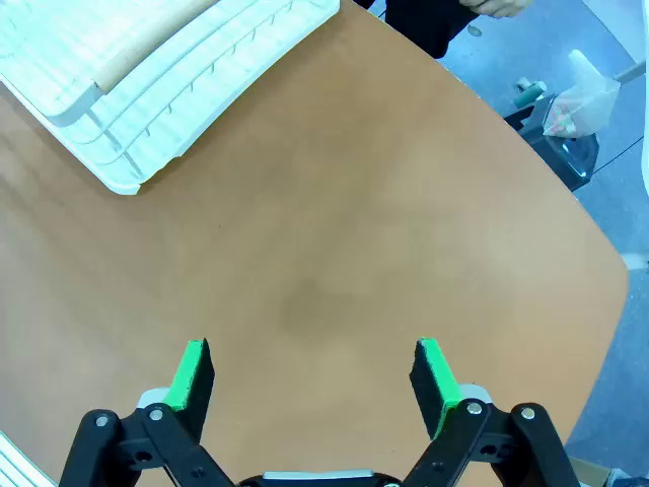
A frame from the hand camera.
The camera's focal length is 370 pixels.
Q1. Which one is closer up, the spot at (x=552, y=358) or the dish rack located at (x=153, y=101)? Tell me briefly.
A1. Closer: the dish rack located at (x=153, y=101)

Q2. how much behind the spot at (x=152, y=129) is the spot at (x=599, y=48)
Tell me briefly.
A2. I'd say 49.5 inches.

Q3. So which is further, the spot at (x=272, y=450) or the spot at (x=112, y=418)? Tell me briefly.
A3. Farther: the spot at (x=272, y=450)

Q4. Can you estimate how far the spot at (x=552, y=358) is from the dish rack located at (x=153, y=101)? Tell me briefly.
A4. Approximately 18.5 inches.

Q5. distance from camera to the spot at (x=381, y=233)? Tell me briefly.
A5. Roughly 12.4 inches from the viewpoint.

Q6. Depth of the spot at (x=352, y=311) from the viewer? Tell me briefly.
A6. The depth is 11.9 inches.

